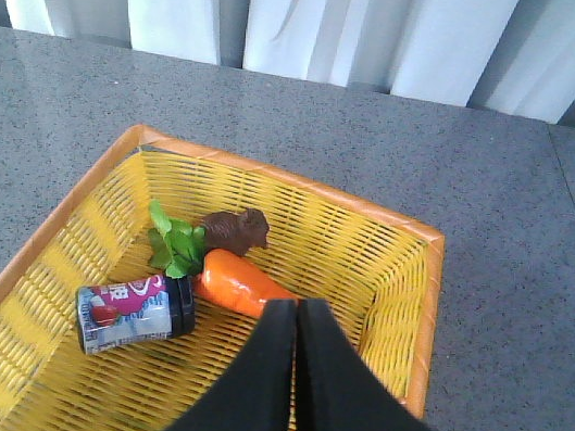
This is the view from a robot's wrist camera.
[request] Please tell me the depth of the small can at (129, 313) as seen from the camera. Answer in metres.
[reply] 0.378 m
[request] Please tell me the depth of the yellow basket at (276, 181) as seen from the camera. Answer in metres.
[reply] 0.457 m
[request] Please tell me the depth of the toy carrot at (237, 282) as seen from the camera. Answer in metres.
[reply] 0.402 m
